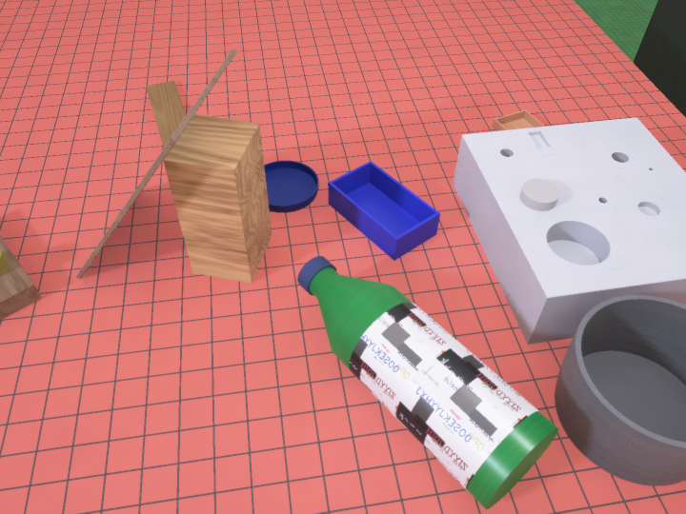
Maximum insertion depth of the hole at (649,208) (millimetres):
5 millimeters
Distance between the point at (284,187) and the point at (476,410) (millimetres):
319 millimeters
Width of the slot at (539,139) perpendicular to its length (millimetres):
13 millimeters
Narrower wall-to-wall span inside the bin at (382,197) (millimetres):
48 millimeters
